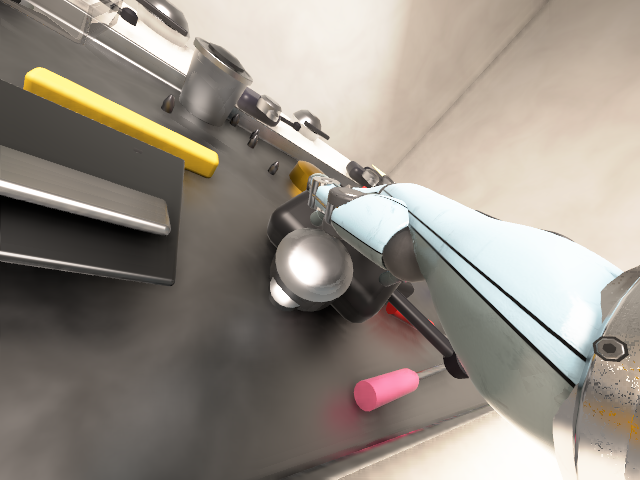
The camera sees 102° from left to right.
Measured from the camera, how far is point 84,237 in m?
0.137

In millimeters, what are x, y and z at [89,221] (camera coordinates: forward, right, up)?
(145, -129, 10)

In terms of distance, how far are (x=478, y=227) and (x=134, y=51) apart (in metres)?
0.548

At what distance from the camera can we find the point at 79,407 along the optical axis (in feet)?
0.386

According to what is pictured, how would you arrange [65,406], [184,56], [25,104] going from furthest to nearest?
[184,56]
[25,104]
[65,406]

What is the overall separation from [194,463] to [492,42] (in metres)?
3.298

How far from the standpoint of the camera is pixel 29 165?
0.453ft

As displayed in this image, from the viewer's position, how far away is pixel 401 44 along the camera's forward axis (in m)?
2.107

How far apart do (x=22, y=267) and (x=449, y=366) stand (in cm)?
34.5

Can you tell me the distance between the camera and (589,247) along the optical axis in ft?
5.315

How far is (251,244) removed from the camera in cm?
28.1

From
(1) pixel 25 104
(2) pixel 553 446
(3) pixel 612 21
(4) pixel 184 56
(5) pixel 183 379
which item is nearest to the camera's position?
(2) pixel 553 446

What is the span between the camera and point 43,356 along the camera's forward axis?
122 millimetres

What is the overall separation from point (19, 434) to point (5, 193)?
0.100m

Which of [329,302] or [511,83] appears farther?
[511,83]

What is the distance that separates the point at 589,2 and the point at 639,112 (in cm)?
108.6

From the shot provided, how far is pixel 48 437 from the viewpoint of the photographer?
0.349 feet

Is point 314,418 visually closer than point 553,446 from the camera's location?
No

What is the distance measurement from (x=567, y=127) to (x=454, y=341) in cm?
264.6

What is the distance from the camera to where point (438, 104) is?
8.495 ft

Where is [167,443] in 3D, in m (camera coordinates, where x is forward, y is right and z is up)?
(0.128, -0.075, -0.100)

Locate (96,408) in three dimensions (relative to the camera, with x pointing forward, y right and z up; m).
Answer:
(0.121, -0.104, -0.078)

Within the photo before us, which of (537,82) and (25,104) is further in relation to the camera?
(537,82)
